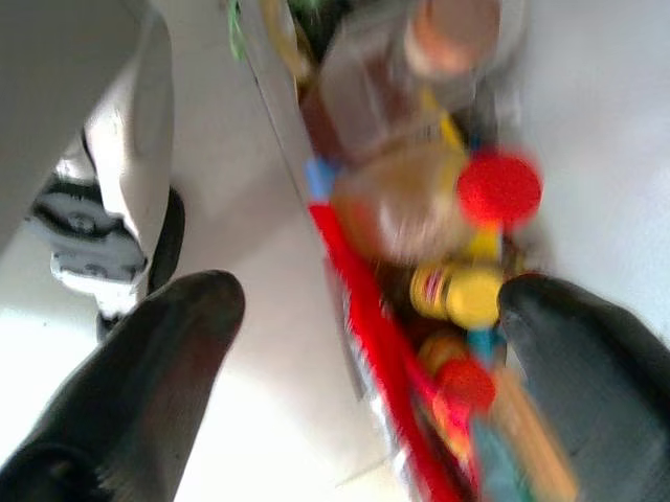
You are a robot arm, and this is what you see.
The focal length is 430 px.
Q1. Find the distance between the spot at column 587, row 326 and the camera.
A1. 2.8 inches

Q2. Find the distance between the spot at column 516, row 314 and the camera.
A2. 3.6 inches

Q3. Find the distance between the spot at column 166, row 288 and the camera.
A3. 3.2 inches

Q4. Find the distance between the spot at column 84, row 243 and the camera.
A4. 11.6 inches

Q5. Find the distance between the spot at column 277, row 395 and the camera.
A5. 22.3 inches

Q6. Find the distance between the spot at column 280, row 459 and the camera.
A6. 22.8 inches

